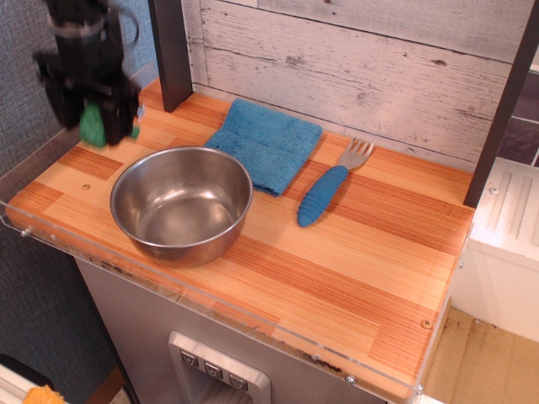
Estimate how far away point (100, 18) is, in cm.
38.7
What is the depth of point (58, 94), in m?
0.432
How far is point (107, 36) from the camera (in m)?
0.404
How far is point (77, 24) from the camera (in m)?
0.375
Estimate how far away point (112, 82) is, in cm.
40.9
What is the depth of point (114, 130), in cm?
43.0
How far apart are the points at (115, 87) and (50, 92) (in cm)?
6.9
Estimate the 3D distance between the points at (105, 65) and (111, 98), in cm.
2.7
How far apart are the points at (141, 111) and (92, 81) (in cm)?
4.5
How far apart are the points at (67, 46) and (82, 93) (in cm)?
4.9
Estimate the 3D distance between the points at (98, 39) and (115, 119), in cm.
6.3
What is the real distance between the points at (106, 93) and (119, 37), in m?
0.046
